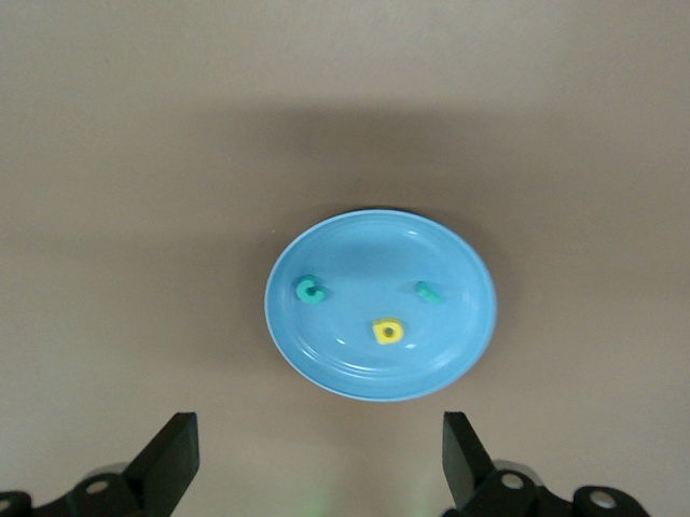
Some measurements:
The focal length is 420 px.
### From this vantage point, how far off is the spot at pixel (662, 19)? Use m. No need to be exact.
~0.27 m

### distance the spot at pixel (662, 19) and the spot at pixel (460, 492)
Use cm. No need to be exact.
~32 cm

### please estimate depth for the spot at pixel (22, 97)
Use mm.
~321 mm

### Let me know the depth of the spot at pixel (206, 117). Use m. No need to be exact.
~0.32 m

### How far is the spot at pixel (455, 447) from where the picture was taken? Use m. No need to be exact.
~0.13 m

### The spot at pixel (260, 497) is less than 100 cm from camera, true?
yes

